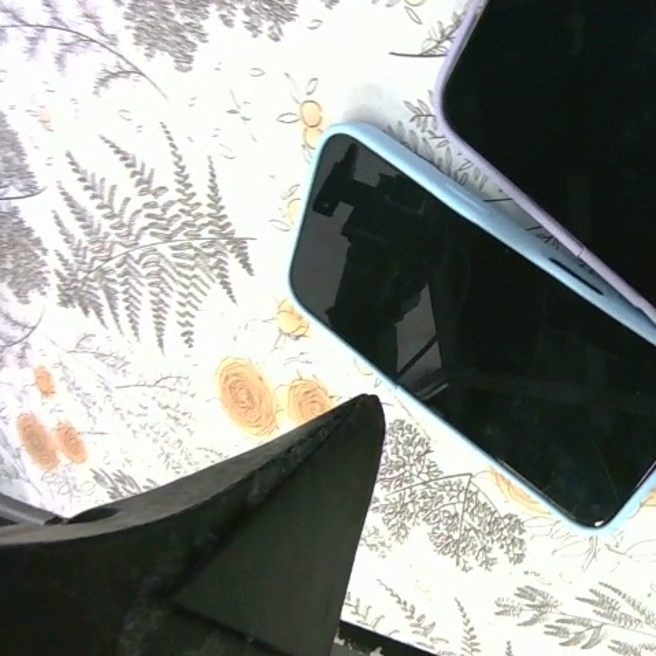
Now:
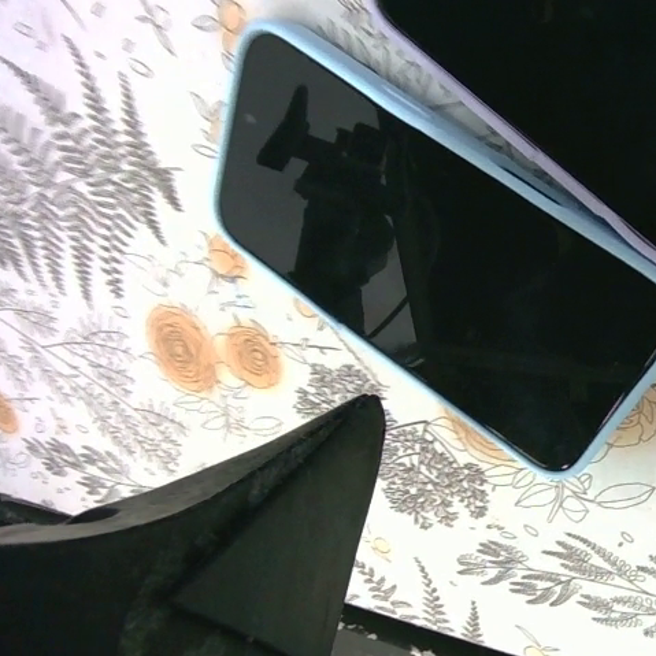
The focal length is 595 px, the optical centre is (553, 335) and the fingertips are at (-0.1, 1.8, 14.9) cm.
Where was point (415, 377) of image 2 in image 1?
[461, 433]
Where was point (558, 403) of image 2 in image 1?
[596, 468]
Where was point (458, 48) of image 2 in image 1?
[513, 157]
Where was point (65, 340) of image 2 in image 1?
[137, 382]
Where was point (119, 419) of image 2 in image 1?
[182, 456]
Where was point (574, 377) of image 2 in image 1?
[612, 446]
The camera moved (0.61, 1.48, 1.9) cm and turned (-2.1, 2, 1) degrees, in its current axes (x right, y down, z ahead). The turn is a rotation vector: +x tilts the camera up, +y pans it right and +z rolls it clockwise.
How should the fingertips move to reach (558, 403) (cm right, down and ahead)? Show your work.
In image 1: (596, 468)
Lens distortion: small
Corrected for the turn = (596, 468) rotated by (2.1, -2, -1) degrees = (577, 444)
Disparity in y = 444 - 403 = 41 px
Pixels from centre = 444 - 335 = 109 px
Depth = (focal length × move down - pixels from centre × move ahead) / disparity = (595 × 1.48 - 109 × 1.9) / 41 = (880.6 - 207.1) / 41 = 673.5 / 41 = 16.4 cm
Right of the camera = (x - centre x) × depth / focal length = (558 - 553) × 16.4 / 595 = 0.1 cm
Down from the camera = (y - centre y) × depth / focal length = (403 - 335) × 16.4 / 595 = 1.9 cm
Offset = (right, down, depth) - fingertips = (0.1, 1.9, 16.4) - (-0.1, 1.8, 14.9) = (0.2, 0.1, 1.5) cm
Between the fingers? maybe
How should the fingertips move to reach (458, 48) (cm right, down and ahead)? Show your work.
In image 1: (513, 157)
Lens distortion: small
Corrected for the turn = (513, 157) rotated by (2.1, -2, -1) degrees = (488, 133)
Disparity in y = 133 - 48 = 85 px
Pixels from centre = 133 - 335 = -202 px
Depth = (focal length × move down - pixels from centre × move ahead) / disparity = (595 × 1.48 - (-202) × 1.9) / 85 = (880.6 - (-383.8)) / 85 = 1264.4 / 85 = 14.9 cm
Right of the camera = (x - centre x) × depth / focal length = (458 - 553) × 14.9 / 595 = -2.4 cm
Down from the camera = (y - centre y) × depth / focal length = (48 - 335) × 14.9 / 595 = -7.2 cm
Offset = (right, down, depth) - fingertips = (-2.4, -7.2, 14.9) - (-0.1, 1.8, 14.9) = (-2.3, -9.0, 0.0) cm
Between the fingers? no
